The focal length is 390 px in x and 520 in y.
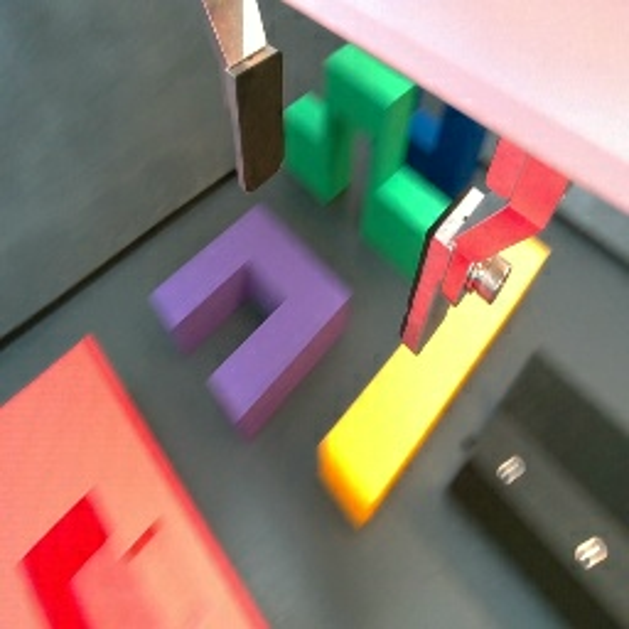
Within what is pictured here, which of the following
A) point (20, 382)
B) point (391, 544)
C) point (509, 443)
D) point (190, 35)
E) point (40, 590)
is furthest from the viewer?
point (190, 35)

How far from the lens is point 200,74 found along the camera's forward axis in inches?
13.41

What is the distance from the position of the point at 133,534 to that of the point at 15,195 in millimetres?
217

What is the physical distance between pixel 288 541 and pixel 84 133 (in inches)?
10.70

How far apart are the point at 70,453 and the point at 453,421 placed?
0.759 feet

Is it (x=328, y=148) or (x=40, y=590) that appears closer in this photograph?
(x=40, y=590)

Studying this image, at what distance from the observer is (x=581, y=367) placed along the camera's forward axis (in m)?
0.284

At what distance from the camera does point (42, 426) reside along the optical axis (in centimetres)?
19.9

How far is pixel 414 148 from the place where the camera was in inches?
13.88

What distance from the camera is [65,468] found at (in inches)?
7.48

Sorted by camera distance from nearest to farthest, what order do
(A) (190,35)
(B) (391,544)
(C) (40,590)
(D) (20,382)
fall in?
(C) (40,590) < (B) (391,544) < (D) (20,382) < (A) (190,35)

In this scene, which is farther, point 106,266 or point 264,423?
point 106,266

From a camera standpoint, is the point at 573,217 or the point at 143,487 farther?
the point at 573,217

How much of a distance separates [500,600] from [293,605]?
0.117m

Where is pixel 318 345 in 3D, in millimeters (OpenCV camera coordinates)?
(8, 15, 269)

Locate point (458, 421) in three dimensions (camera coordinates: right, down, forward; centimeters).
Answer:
(10.4, 5.4, 26.3)

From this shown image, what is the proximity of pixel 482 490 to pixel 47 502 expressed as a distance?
0.222 meters

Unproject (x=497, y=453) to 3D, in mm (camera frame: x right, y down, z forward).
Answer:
(123, 66, 246)

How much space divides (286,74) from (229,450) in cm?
28.6

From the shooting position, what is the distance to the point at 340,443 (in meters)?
0.216

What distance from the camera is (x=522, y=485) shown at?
23.7cm

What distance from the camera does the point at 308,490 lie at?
0.790 feet

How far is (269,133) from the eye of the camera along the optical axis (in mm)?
171
